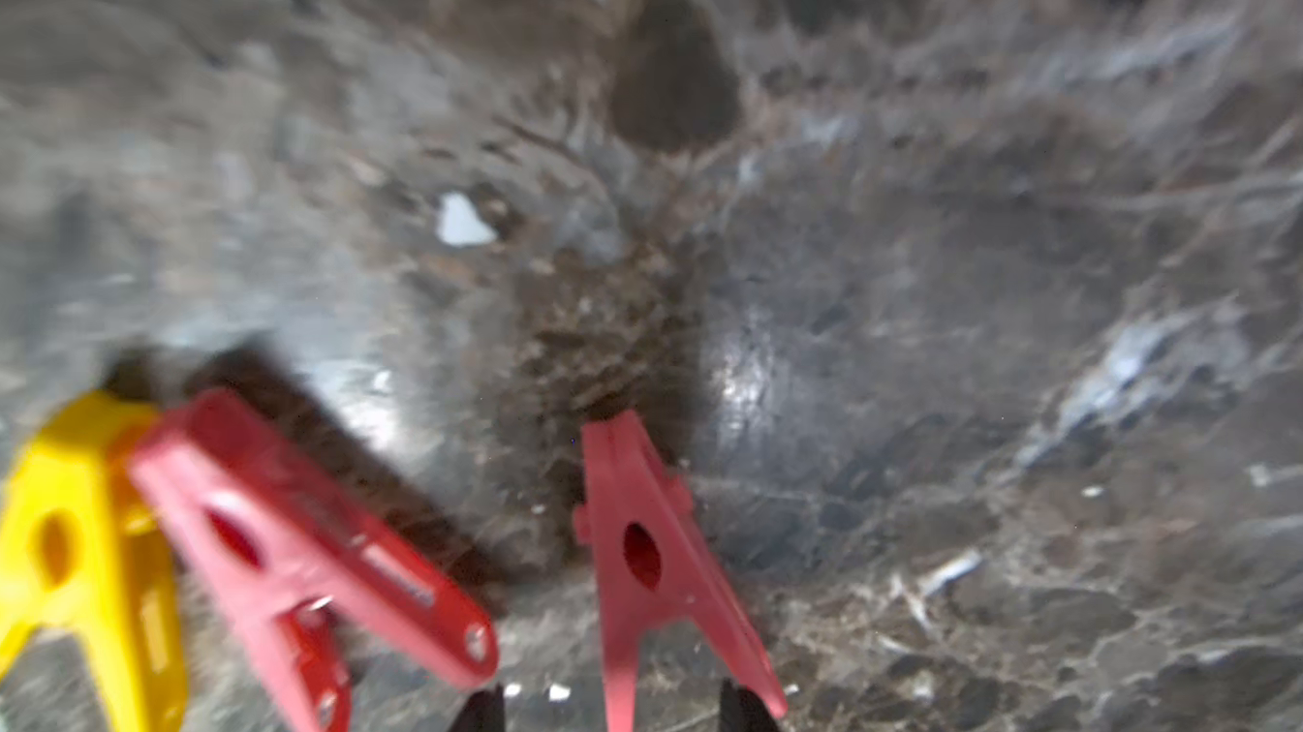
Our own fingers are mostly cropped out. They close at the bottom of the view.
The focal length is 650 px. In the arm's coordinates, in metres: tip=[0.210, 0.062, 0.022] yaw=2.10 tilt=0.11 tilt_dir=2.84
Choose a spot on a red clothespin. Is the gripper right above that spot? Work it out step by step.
Red clothespin: at (641, 551)
Where the gripper would land: (607, 691)
Error right in the image ≈ 0.005 m
Error up in the image ≈ 0.023 m
Image right, in the arm's axes = (cos(yaw), sin(yaw)) = (cos(2.10), sin(2.10)) = (-0.505, 0.863)
Image up, in the arm's axes = (-sin(yaw), cos(yaw)) = (-0.863, -0.505)
Move = error right × image right + error up × image up = 0.005 × (-0.505, 0.863) + 0.023 × (-0.863, -0.505) = (-0.022, -0.007) m
New position = tip + move = (0.210, 0.062) + (-0.022, -0.007) = (0.188, 0.055) m
Distance to move = √((-0.022)² + (-0.007)²) = 0.023 m
Lined up (within 0.02 m)? 0.023 ≥ 0.02, so no
